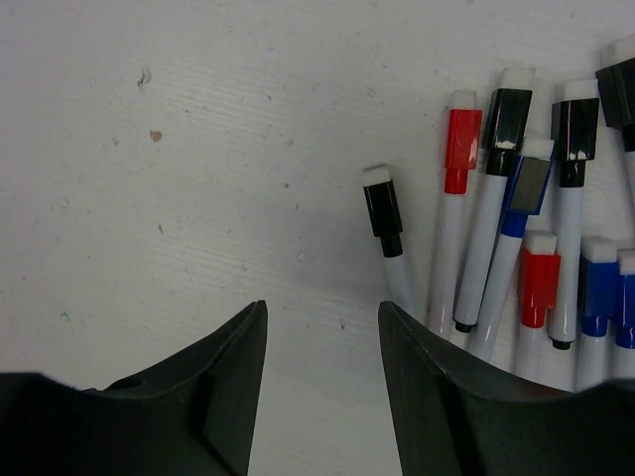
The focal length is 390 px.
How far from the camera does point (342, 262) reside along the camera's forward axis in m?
0.189

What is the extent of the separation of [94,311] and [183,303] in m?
0.059

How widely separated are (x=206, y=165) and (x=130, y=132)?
0.044 metres

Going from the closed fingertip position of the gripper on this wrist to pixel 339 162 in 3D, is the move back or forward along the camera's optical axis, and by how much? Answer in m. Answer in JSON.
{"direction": "forward", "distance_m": 0.029}

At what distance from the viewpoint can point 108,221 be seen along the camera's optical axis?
0.210 m

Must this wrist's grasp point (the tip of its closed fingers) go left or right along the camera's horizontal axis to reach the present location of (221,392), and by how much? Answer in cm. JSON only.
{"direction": "left", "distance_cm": 2.1}

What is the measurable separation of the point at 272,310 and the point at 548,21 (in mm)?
174

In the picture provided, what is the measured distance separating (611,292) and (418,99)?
0.112m

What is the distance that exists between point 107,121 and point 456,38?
0.559ft

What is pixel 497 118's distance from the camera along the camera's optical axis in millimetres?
151

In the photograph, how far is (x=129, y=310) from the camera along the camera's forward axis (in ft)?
0.723

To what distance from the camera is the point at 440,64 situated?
161mm

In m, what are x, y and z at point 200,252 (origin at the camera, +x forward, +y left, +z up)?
(0.203, 0.065, -0.004)

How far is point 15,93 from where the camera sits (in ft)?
0.668

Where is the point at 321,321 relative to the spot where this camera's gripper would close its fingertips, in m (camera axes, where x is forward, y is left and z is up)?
(0.049, 0.000, -0.021)

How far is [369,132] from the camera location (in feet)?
0.566

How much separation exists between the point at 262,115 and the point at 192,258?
0.268 ft

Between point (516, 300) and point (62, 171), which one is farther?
point (62, 171)

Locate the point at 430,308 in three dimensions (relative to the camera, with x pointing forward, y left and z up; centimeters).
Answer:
(18.5, -5.0, -3.1)

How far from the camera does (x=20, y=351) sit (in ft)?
0.802

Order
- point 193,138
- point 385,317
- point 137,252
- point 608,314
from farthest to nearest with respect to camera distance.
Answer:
point 137,252, point 193,138, point 608,314, point 385,317

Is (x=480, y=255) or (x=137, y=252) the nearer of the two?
(x=480, y=255)

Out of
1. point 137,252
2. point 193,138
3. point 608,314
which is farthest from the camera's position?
point 137,252

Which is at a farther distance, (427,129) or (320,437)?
(320,437)

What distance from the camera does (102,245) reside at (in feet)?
0.702

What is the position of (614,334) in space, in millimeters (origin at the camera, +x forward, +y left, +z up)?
(168, -126, -39)

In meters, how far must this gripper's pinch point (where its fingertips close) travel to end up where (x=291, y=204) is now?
0.055
